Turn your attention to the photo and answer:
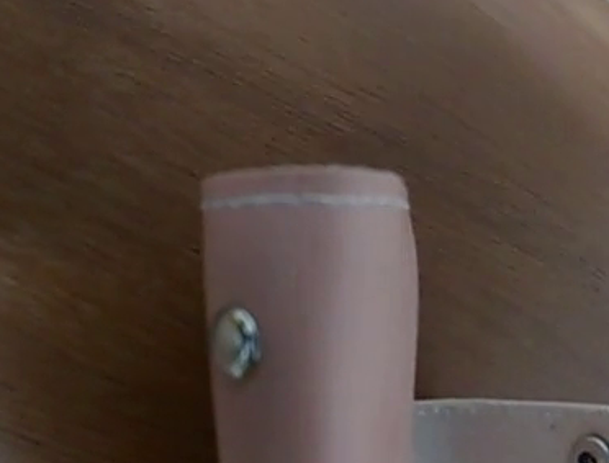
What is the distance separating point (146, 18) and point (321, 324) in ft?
0.272

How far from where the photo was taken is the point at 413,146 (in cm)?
14.3

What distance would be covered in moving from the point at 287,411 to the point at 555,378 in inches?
4.21

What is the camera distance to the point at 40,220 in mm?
118

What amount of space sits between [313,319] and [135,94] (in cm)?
7.4

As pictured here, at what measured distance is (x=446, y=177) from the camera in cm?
14.6

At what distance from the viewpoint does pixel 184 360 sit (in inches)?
4.96

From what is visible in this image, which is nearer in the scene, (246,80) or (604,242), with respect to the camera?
(246,80)

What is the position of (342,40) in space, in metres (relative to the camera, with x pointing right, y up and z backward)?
(0.008, 0.039, -0.139)

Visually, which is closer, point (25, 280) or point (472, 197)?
point (25, 280)

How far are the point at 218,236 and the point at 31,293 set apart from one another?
2.48 inches

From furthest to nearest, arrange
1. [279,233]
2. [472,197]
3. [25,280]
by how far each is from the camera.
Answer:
[472,197]
[25,280]
[279,233]

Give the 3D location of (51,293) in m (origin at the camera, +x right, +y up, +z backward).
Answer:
(-0.046, -0.011, -0.119)

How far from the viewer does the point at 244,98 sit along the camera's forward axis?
0.432 feet

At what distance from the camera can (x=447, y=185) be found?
146 mm

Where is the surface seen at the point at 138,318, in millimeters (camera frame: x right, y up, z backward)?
(-31, -16, -124)

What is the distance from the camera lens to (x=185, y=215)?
12.7 cm

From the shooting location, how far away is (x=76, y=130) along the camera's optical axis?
0.121 m

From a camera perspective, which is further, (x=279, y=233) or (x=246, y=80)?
(x=246, y=80)

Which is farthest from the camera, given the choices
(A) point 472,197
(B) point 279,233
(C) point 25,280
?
(A) point 472,197

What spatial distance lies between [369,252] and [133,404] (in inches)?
2.83

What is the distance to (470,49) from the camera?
0.149m

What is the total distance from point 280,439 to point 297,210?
0.076 ft
